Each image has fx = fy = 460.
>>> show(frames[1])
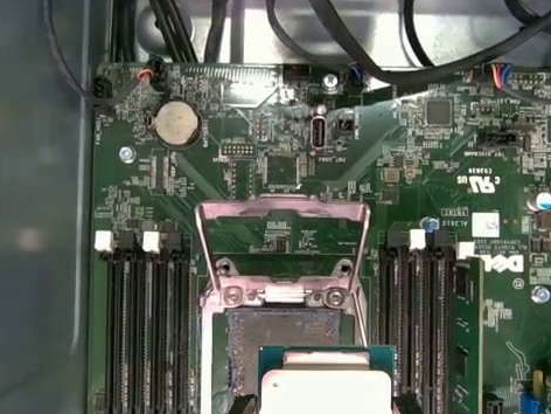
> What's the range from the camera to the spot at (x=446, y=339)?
20.8 cm
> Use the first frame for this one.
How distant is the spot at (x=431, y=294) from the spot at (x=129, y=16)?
20.2 cm
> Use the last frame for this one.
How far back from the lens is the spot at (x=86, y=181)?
21.7 cm
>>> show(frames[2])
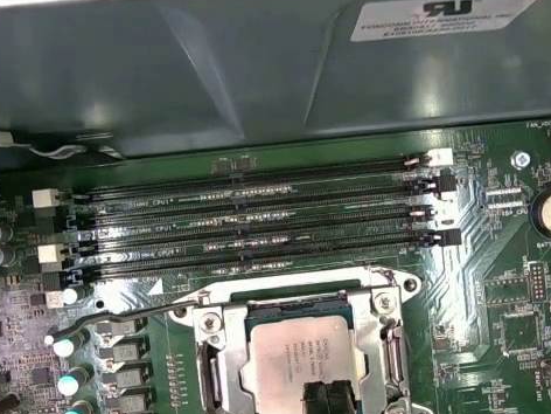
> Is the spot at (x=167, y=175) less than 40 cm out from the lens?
Yes
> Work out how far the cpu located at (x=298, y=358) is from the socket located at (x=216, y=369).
3.3 cm
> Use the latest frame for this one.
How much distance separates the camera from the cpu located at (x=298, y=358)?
18.0 cm
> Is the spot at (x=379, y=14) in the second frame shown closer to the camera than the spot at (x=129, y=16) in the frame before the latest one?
Yes
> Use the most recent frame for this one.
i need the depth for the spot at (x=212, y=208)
18.8 cm
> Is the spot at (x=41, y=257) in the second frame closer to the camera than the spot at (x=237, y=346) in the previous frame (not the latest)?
Yes
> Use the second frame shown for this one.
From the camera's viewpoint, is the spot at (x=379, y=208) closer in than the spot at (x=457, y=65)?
No
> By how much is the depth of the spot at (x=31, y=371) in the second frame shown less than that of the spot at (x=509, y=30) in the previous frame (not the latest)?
4.2 cm
